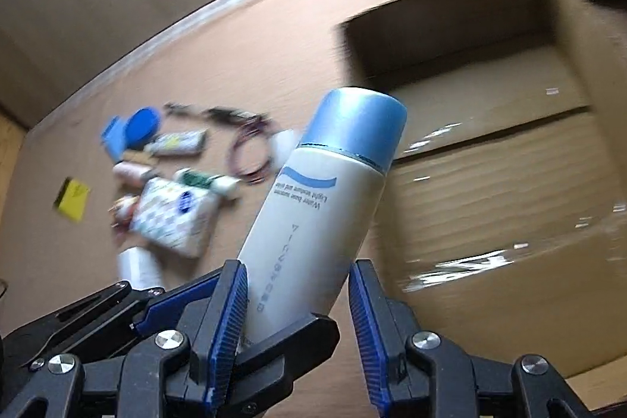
Between the cardboard box and the blue lid at <360, 124>, the one more in the foreground is the blue lid.
A gripper closing on the blue lid at <360, 124> needs an opening of about 32 millimeters.
